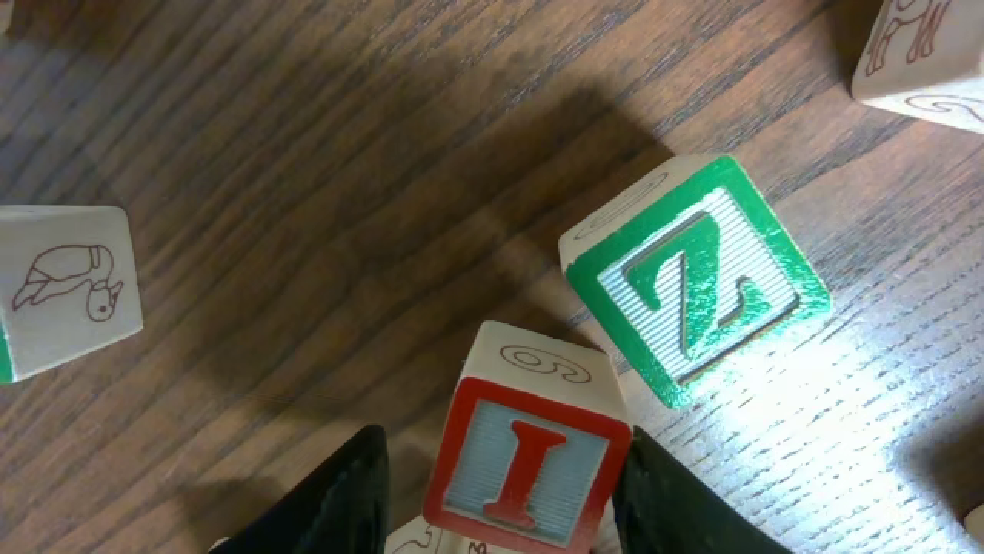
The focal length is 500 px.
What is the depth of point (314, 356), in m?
0.116
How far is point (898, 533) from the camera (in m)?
0.112
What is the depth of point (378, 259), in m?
0.110
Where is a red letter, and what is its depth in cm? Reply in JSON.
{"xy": [538, 439], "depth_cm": 8.2}
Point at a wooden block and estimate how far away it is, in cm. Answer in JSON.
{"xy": [695, 282], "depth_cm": 7.5}
